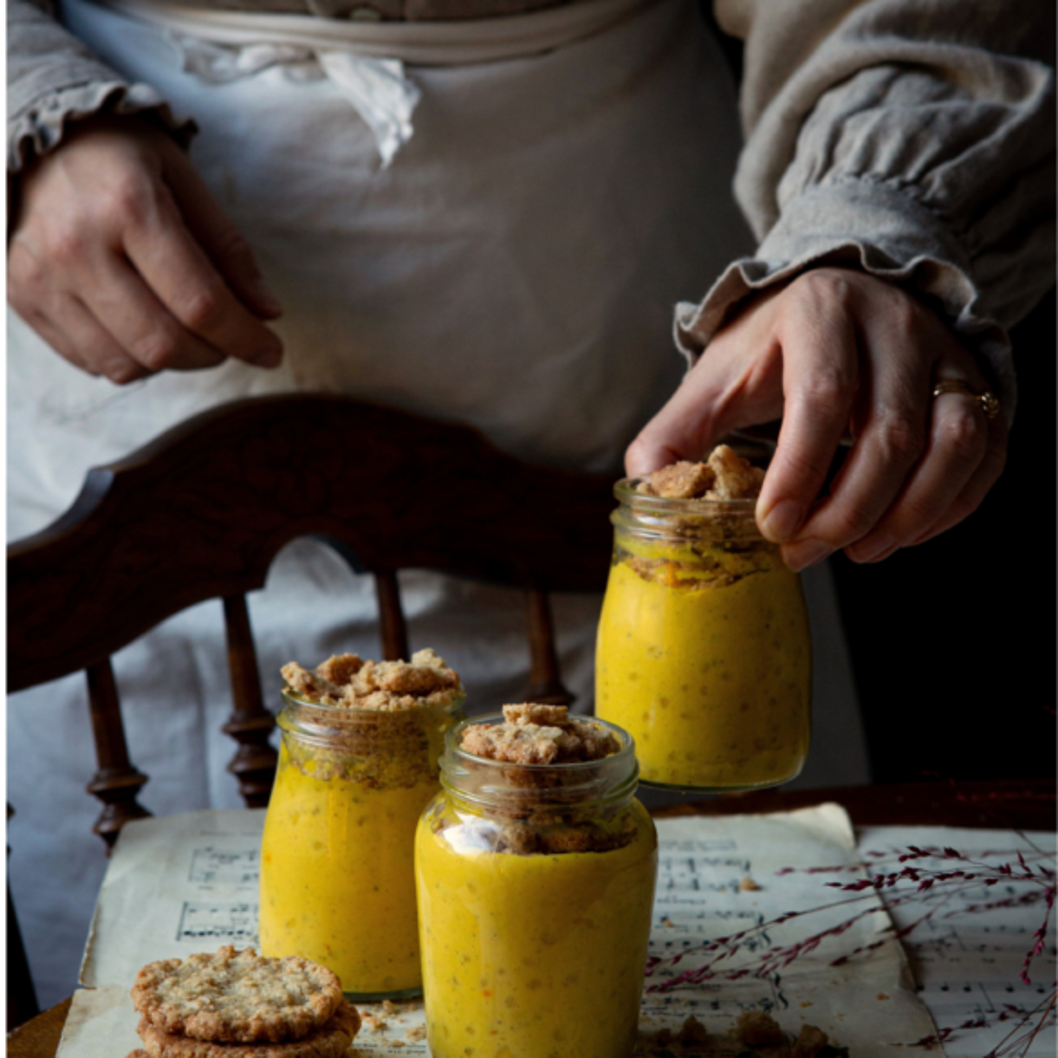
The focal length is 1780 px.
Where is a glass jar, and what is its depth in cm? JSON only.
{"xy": [704, 646], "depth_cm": 53.2}
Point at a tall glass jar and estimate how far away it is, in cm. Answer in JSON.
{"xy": [536, 905], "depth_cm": 46.0}
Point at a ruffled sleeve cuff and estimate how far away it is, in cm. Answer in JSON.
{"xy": [863, 246], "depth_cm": 56.6}
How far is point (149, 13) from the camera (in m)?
0.73
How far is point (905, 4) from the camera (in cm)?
66.3
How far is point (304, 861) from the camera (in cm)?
51.6
